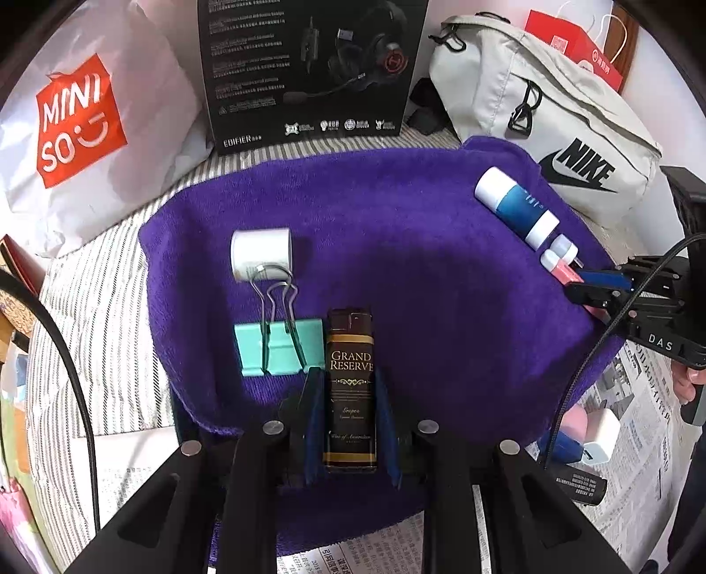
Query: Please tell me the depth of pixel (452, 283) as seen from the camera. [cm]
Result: 16.4 centimeters or so.
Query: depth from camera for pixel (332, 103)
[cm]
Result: Approximately 21.7 centimeters.
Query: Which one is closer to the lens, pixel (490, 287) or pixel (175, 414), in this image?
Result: Pixel (175, 414) is nearer the lens.
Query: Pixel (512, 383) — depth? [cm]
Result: 13.4 centimeters or so.
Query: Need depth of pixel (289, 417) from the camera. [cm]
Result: The camera is 8.2 centimeters from pixel (289, 417).
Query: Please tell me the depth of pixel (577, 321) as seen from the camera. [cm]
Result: Approximately 16.0 centimeters.
